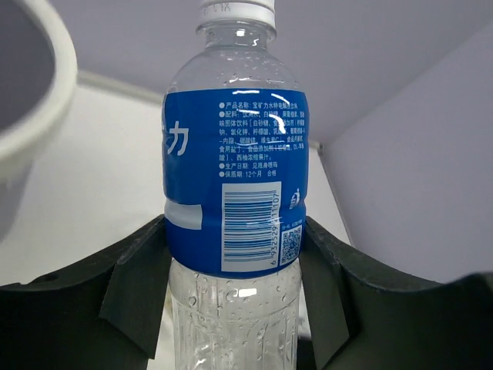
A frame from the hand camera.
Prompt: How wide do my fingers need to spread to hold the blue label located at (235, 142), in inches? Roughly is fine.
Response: 2 in

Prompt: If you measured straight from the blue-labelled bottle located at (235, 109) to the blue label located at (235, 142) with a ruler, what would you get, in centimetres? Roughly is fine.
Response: 1 cm

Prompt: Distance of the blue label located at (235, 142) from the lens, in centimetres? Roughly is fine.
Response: 10 cm

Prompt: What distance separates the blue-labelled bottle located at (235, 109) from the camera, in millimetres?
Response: 97 mm

